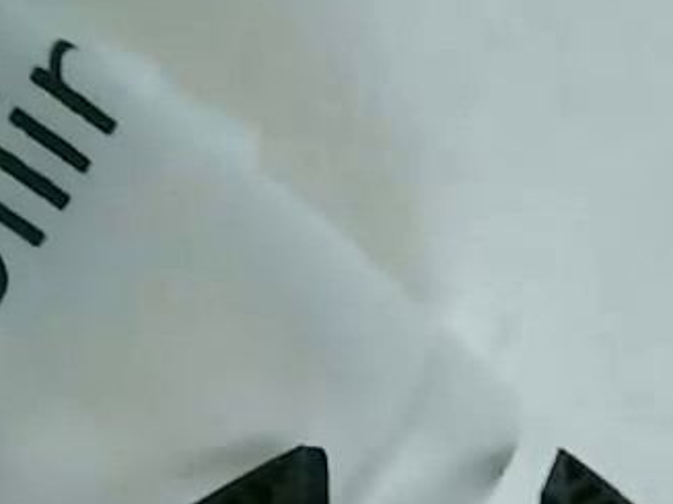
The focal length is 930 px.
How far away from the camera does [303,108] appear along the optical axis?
0.496 ft

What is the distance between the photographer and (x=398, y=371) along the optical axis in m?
0.158

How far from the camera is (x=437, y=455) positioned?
0.164m

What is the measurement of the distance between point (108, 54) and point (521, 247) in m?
0.071

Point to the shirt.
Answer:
(9, 307)

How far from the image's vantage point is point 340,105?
0.495ft

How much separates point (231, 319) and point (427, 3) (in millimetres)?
58

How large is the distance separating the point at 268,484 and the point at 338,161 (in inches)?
2.19

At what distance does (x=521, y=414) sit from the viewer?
163 mm

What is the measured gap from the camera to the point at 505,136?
0.152m

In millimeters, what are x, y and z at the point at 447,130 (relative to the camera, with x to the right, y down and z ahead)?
(18, -19, 151)

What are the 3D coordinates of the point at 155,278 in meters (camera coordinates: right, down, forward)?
(-0.028, 0.004, 0.144)

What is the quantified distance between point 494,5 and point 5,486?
0.351ft

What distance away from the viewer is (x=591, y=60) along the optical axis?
14.9cm

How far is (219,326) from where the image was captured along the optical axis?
14.8cm
